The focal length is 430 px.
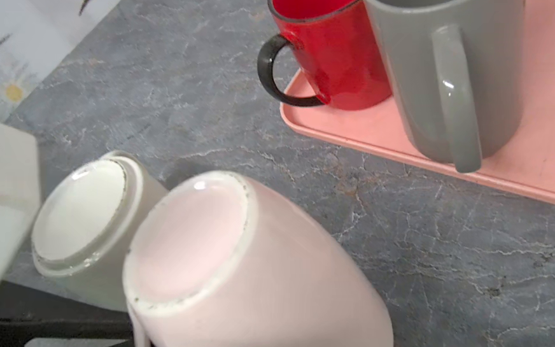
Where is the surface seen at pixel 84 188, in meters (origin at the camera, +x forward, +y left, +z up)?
(0.293, 0.121, -0.010)

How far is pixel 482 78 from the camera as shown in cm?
21.4

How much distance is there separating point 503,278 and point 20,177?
0.730 feet

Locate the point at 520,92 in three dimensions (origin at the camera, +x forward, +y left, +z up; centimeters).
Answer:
(24.3, -14.5, 4.5)

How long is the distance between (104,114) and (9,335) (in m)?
0.374

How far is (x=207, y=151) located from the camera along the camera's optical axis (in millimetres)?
392

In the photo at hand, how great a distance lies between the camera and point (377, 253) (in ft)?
0.869

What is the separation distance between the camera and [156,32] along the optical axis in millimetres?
563

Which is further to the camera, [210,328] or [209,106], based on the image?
[209,106]

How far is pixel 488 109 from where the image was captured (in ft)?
0.756

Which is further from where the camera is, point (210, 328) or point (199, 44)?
point (199, 44)

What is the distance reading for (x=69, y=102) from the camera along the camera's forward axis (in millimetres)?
556

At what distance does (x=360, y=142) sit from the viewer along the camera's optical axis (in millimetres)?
316

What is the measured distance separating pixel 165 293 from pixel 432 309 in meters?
0.157

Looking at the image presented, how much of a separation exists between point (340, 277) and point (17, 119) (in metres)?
0.564

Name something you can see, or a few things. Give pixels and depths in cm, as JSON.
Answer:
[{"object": "mug", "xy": [261, 318], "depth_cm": 13.6}]

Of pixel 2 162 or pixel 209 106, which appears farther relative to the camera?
pixel 209 106

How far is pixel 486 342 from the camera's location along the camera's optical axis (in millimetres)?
209
